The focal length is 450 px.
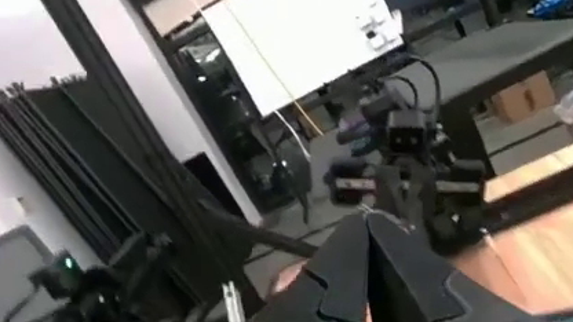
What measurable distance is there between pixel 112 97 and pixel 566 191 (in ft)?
2.438

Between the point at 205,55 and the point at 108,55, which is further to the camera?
the point at 205,55

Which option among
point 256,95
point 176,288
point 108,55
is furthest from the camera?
point 256,95

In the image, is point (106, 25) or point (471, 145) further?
point (106, 25)

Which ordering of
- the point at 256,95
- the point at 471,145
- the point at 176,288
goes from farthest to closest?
the point at 256,95
the point at 176,288
the point at 471,145

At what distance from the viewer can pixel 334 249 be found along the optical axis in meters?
0.083

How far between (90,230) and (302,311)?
3.370 meters

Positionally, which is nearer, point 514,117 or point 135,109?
point 135,109

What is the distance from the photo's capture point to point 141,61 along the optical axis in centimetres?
371.3

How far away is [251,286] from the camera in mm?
793

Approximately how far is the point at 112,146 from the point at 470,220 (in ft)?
10.453

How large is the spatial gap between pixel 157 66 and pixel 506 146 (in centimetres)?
275.2

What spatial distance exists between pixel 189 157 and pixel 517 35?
2.914 meters

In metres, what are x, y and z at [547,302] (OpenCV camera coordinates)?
(0.324, 0.176, 0.531)

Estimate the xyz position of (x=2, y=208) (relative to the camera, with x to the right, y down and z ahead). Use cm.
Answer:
(-174.2, 29.1, 286.3)

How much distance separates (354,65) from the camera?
333.8 cm

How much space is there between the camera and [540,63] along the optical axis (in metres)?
1.042

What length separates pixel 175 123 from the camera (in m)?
3.778

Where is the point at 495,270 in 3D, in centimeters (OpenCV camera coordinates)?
(30.5, 16.0, 63.3)

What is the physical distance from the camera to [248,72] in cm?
358.7

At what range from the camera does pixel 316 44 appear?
3371 millimetres

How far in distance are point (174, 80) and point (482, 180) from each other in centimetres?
357.6

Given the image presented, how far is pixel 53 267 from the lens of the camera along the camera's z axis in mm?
774
